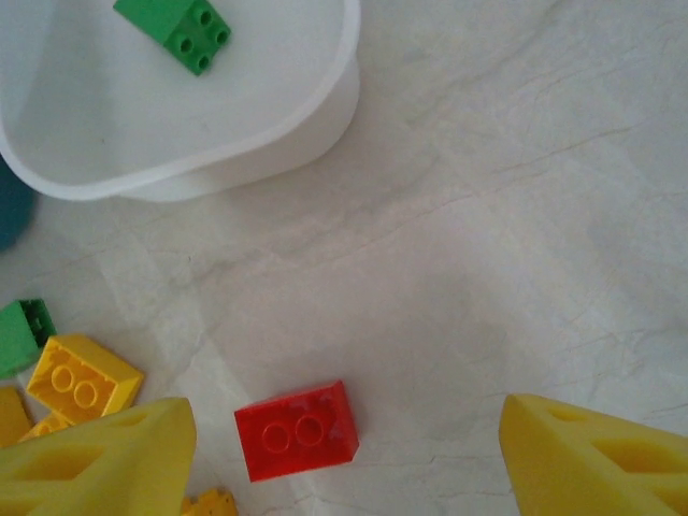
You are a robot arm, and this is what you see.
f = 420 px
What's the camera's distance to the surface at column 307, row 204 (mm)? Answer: 213 millimeters
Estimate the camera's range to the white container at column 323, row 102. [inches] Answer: 5.8 inches
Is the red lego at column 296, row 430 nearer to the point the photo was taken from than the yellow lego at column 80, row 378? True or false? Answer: True
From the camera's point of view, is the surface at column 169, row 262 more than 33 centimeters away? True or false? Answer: False
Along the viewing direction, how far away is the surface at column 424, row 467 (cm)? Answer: 19.1 centimeters
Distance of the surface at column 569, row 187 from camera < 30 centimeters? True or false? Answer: True
